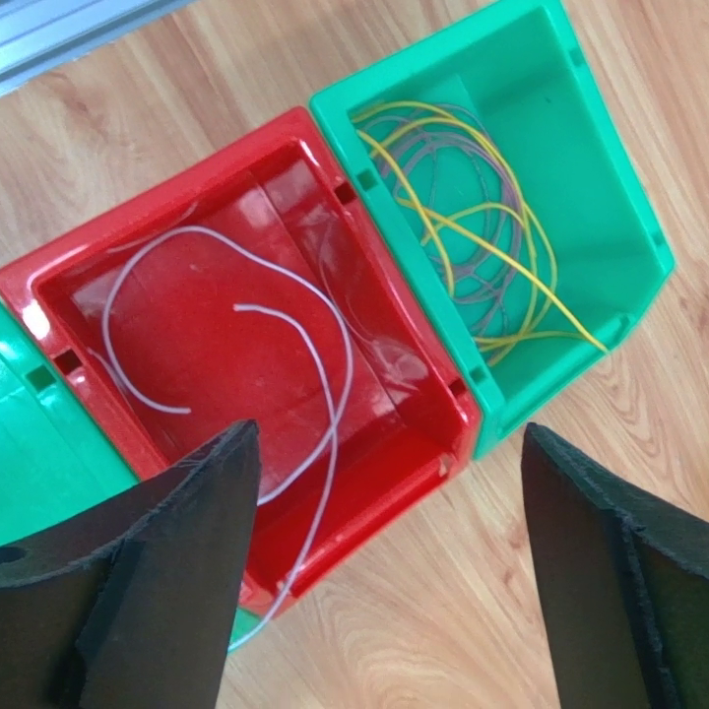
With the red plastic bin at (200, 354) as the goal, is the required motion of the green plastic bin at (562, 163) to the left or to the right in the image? left
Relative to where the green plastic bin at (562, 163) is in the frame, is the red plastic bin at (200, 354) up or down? down
